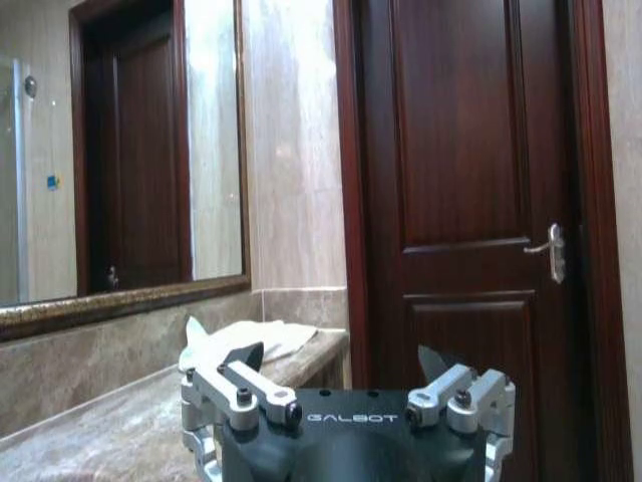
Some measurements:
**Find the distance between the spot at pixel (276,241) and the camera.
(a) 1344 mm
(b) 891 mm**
a

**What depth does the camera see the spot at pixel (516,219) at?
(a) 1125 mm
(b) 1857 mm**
a

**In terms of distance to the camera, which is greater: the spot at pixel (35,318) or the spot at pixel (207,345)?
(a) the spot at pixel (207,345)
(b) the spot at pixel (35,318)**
a

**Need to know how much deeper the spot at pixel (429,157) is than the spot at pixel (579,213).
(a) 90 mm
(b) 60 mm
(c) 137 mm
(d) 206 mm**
d

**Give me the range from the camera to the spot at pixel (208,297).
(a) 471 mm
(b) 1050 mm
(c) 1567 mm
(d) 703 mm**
b

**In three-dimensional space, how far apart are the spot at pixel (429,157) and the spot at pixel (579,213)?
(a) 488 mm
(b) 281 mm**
a

